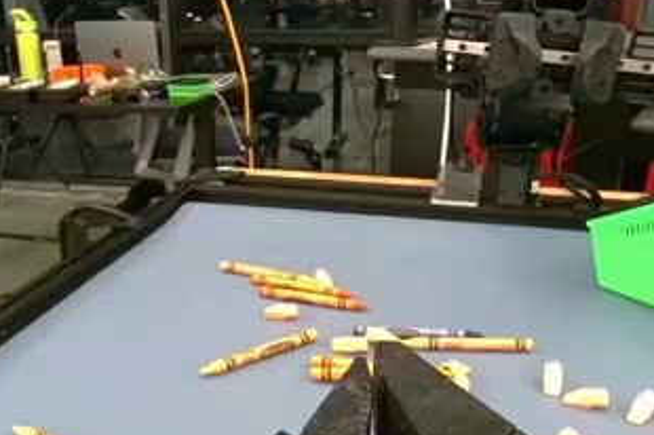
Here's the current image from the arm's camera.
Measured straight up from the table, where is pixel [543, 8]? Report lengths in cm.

22.1 cm

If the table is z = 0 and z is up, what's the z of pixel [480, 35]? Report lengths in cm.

20.0 cm

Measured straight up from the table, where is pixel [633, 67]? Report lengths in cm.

17.9 cm

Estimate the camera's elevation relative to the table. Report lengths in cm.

24.0 cm

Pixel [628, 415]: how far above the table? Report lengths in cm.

0.0 cm

